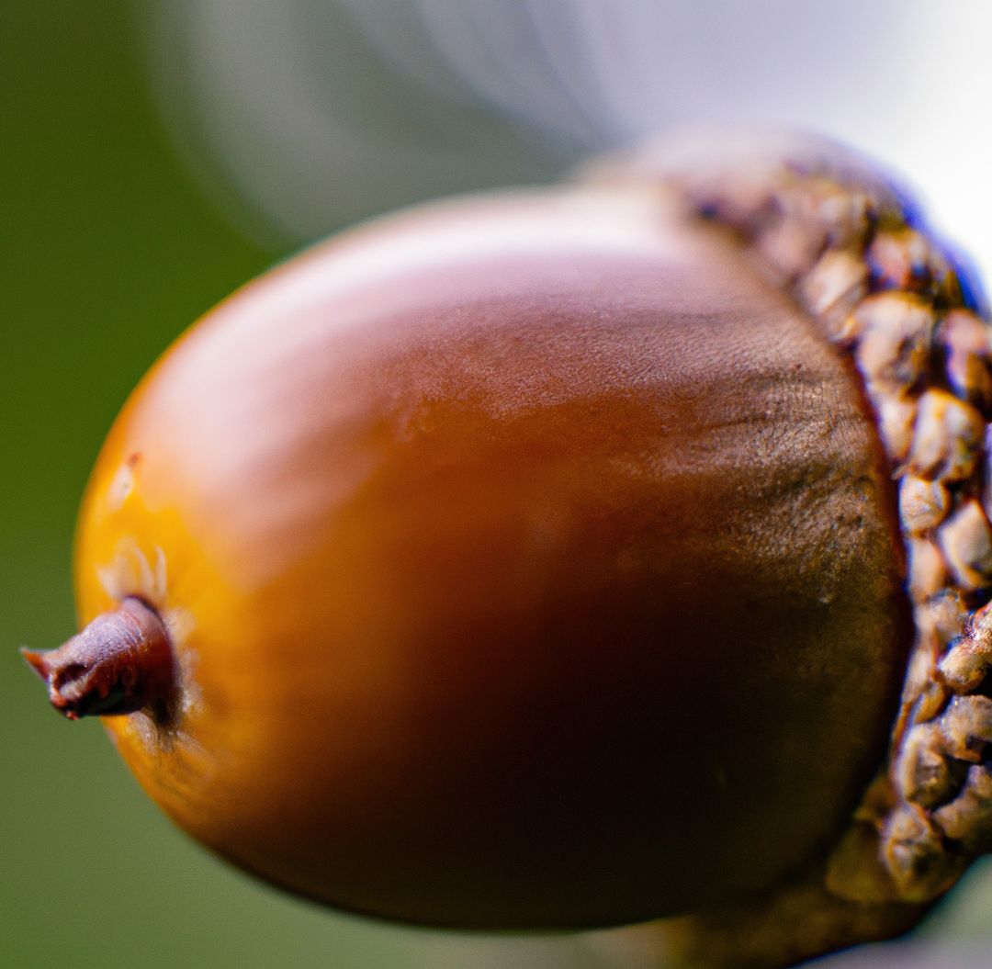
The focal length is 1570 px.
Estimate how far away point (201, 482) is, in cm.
3.0
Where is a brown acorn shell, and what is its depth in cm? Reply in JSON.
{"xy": [511, 569], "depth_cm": 2.9}
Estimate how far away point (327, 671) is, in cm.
2.9
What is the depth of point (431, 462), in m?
0.03
